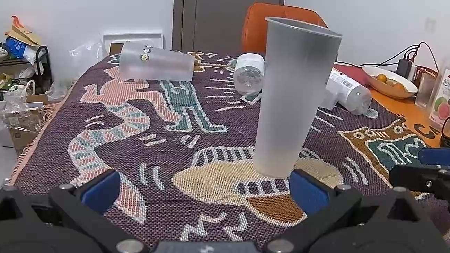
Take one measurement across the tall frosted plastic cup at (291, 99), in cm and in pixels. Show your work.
Actual size ≈ 6.8 cm
Opposite edges: (260, 96), (322, 102)
Size in pixels = √((322 - 260)² + (102 - 96)²) = 62 px
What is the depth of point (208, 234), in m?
0.229
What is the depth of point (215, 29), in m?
1.930
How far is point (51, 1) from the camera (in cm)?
154.6
